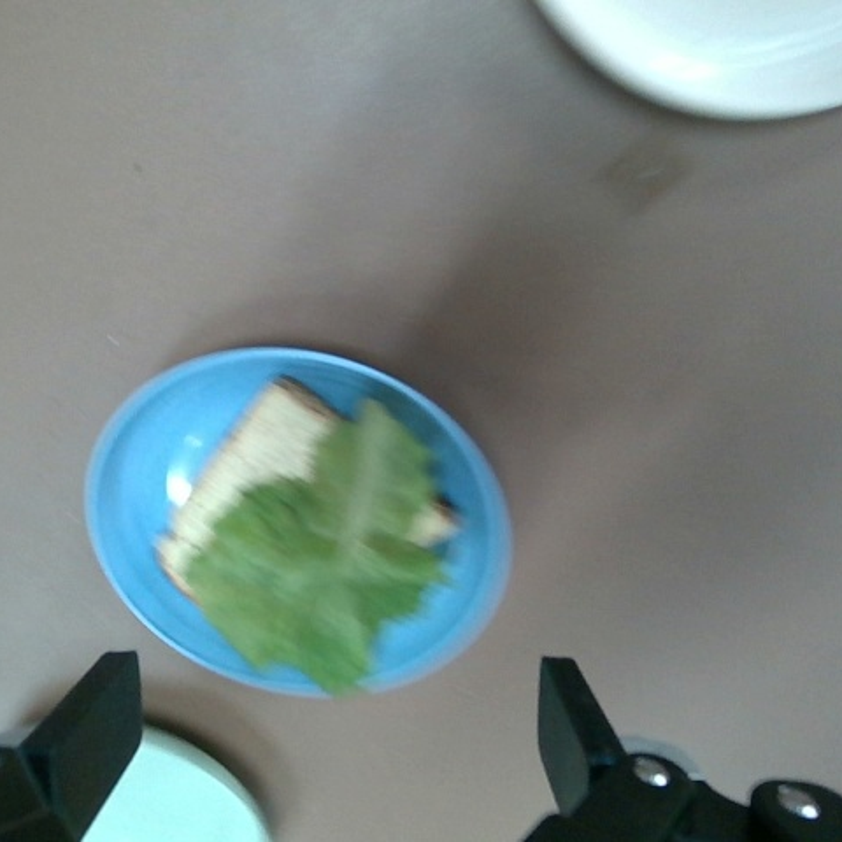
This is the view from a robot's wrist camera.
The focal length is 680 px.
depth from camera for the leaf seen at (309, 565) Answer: ~32.2 cm
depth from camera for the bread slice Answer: ~31.0 cm
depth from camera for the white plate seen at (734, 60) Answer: ~22.9 cm
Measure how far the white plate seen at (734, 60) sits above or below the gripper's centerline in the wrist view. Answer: Up: 17.5 cm
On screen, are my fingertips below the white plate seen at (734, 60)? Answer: Yes
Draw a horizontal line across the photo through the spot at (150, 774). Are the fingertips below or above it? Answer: Above
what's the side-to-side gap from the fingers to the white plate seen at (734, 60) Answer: Right: 12.9 cm
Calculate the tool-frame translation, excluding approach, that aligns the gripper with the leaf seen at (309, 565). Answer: Left: 2.6 cm / down: 2.6 cm
